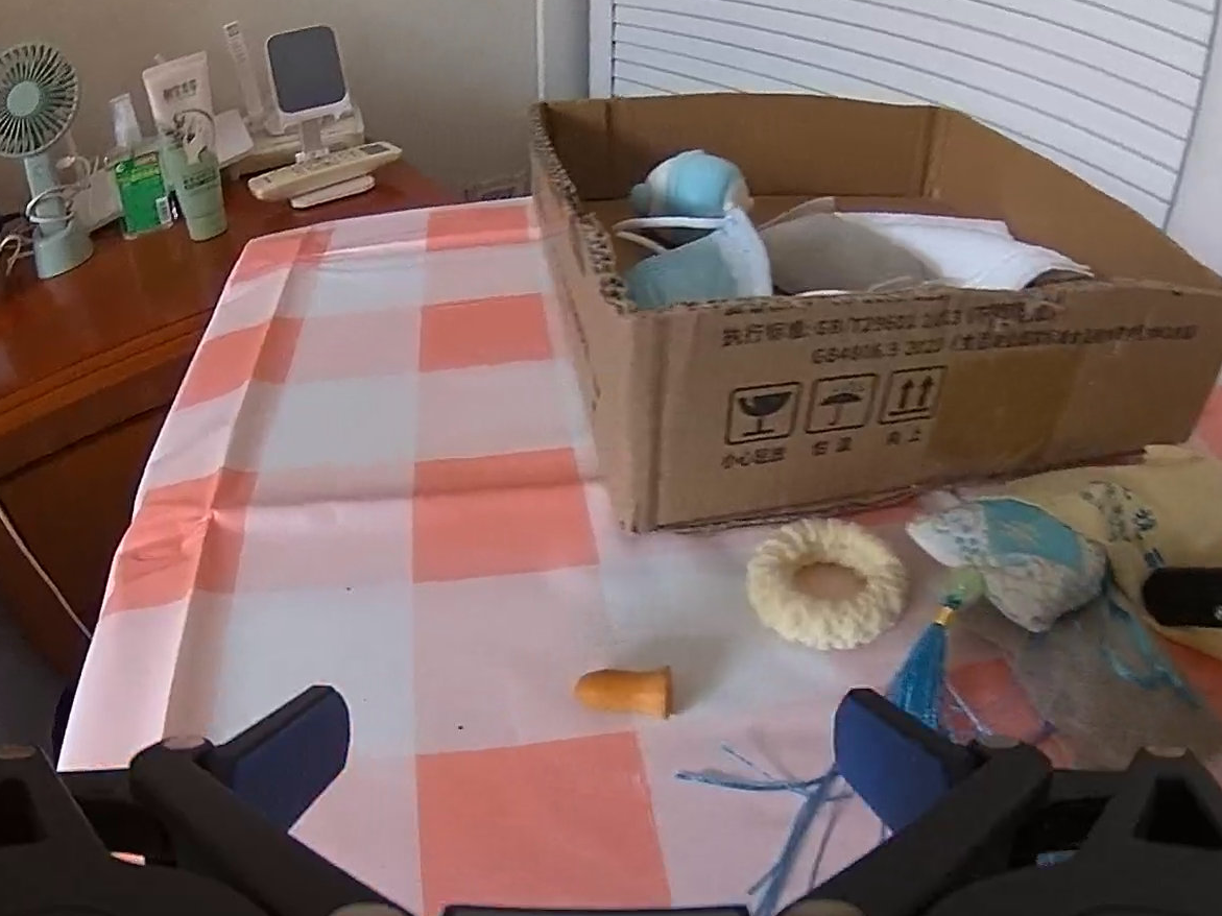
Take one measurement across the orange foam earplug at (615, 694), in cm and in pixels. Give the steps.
True size ≈ 2.5 cm
Opposite edges: (574, 696), (673, 692)
Size in pixels = sqrt((673 - 574)^2 + (696 - 692)^2) = 99 px
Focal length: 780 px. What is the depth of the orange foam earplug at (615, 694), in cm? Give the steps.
Distance = focal length * true size / size in pixels = 780 * 2.5 / 99 = 19.7 cm
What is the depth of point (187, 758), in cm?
8.2
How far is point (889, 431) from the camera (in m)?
0.219
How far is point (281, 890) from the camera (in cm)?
6.0
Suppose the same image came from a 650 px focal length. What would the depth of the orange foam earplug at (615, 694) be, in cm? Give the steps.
Distance = focal length * true size / size in pixels = 650 * 2.5 / 99 = 16.4 cm
